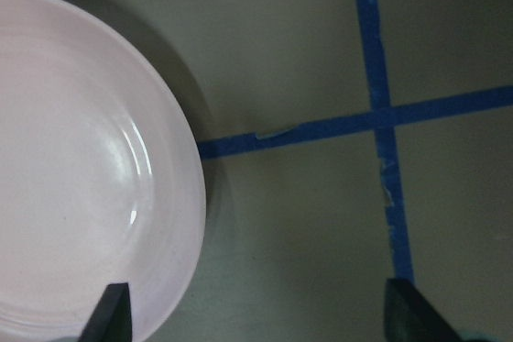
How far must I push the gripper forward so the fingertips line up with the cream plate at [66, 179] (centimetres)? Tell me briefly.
I'd say 7.3 centimeters.
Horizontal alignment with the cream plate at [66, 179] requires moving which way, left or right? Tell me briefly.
I'd say left.
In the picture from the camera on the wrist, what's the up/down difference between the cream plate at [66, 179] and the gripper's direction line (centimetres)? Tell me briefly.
Moving 2.8 centimeters up aligns it.
